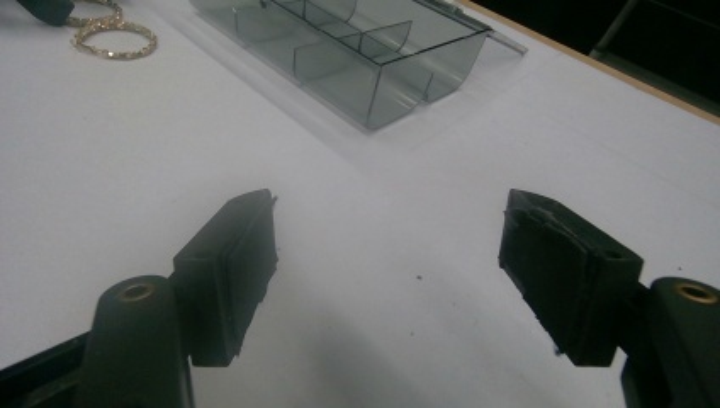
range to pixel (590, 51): 142 cm
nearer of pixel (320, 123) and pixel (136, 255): Pixel (136, 255)
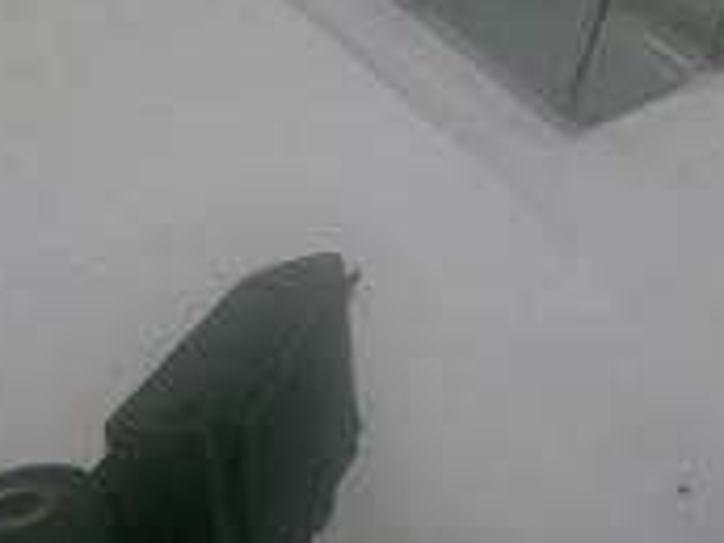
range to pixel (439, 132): 21 cm
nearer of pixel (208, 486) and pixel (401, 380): Pixel (208, 486)
